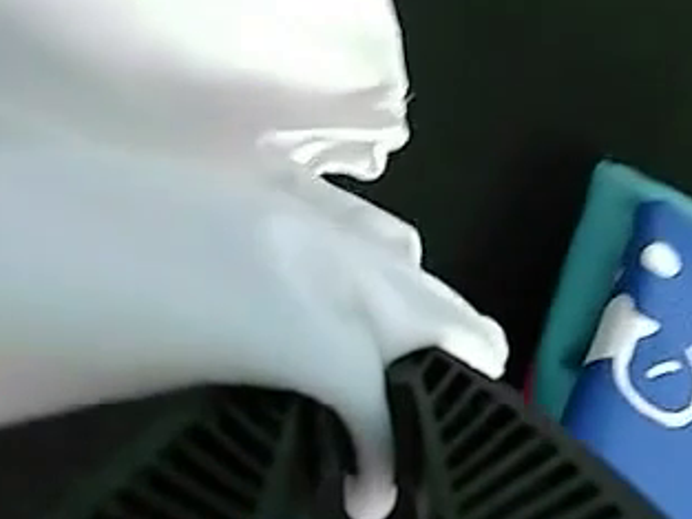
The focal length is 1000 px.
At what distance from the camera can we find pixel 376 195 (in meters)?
0.338

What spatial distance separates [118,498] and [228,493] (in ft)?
0.034

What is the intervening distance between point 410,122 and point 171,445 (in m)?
0.253

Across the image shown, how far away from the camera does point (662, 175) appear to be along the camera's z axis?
370mm

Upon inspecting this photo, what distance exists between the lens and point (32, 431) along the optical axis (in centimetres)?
29.5

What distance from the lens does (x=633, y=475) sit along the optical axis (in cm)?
27.0

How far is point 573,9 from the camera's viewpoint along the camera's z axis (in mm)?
378

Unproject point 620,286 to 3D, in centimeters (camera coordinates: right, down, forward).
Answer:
(8.0, 0.8, 29.2)

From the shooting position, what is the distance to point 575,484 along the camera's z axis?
9.8cm

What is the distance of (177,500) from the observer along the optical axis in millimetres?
100

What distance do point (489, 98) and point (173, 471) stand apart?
0.276m

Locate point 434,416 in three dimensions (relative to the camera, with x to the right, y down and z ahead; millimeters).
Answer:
(10, 17, 112)

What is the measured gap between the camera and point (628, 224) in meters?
0.316

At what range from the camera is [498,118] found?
1.172ft

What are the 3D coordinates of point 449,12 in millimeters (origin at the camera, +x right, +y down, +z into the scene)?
(38, -91, 363)

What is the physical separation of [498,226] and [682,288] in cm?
7.5

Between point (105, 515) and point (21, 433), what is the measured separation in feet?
0.692

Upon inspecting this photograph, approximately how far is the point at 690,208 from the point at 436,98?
97 mm
